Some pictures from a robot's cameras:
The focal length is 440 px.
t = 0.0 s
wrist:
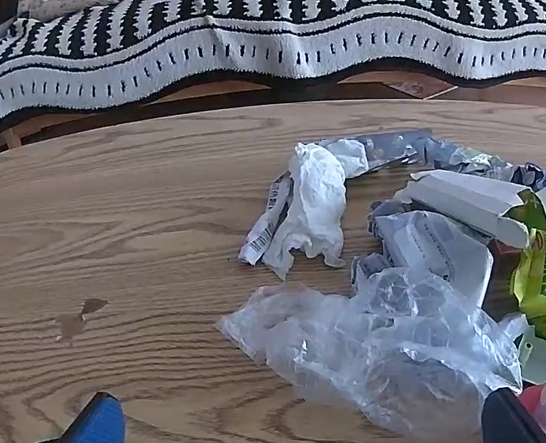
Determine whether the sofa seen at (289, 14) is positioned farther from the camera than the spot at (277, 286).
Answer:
Yep.
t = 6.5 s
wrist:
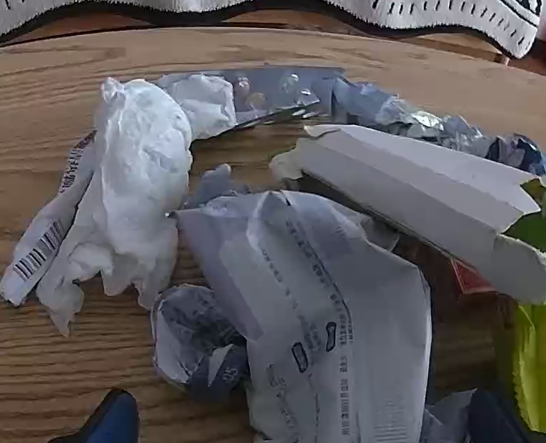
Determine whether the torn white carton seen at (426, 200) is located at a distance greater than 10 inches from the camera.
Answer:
Nope.
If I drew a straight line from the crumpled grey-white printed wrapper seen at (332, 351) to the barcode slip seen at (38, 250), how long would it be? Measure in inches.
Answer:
4.6 inches.
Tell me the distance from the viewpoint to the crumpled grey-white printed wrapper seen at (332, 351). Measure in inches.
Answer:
4.2 inches.
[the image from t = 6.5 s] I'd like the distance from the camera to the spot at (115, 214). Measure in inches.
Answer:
6.0 inches.
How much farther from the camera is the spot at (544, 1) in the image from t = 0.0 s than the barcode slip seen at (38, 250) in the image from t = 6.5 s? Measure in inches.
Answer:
28.9 inches.
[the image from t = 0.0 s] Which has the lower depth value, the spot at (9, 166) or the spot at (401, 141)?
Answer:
The spot at (401, 141).
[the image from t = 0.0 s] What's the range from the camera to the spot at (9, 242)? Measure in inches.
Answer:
13.6 inches.
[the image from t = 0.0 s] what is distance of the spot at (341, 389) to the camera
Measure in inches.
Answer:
7.4 inches.
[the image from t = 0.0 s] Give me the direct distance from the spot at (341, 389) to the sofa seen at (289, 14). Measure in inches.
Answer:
33.4 inches.
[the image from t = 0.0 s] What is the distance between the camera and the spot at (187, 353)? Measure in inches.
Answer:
9.8 inches.
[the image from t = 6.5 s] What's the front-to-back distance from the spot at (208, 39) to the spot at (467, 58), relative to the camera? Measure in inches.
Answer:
2.5 inches.
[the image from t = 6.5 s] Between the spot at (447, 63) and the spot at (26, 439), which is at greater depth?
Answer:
The spot at (447, 63).
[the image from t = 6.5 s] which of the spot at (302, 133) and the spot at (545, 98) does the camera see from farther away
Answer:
The spot at (545, 98).
